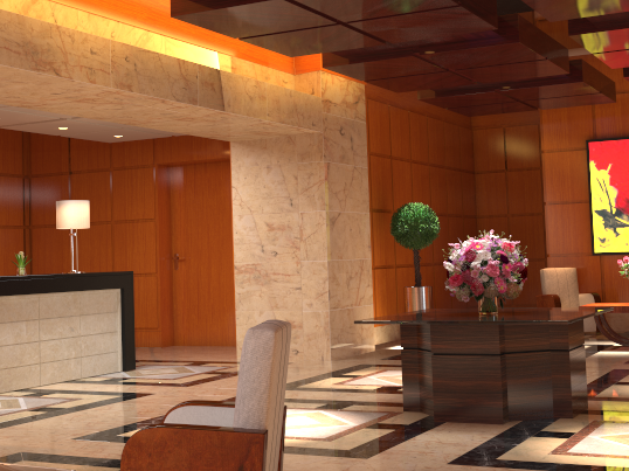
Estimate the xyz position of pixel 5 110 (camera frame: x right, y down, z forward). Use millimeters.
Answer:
(-3350, -1354, 11082)

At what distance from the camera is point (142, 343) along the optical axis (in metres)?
15.3

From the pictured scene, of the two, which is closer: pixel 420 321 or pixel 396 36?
pixel 420 321

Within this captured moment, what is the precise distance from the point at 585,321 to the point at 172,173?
6.37 meters

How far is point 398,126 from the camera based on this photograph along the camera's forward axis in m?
15.5

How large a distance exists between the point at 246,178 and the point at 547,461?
24.3ft

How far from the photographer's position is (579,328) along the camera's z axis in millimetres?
7986

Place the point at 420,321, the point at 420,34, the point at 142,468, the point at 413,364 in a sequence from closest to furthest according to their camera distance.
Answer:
the point at 142,468 < the point at 420,321 < the point at 413,364 < the point at 420,34

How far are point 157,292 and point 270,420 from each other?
441 inches

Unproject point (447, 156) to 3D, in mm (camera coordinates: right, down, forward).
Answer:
(2233, -1344, 17479)

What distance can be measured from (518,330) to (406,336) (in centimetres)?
97

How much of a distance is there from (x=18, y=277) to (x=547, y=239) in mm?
8666

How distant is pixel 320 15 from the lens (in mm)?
8762

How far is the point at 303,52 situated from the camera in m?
10.3

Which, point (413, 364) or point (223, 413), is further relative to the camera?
point (413, 364)

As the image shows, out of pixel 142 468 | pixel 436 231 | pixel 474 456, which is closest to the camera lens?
pixel 142 468

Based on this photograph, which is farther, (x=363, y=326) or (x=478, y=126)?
(x=478, y=126)

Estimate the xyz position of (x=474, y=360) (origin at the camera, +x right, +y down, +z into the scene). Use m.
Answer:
(1.15, 0.90, 7.57)

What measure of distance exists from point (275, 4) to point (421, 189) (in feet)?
27.4

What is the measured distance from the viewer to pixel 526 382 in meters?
7.66

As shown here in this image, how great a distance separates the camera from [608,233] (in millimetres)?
15524

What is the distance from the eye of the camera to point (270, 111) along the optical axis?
11314mm

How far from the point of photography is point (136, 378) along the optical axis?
11.2m
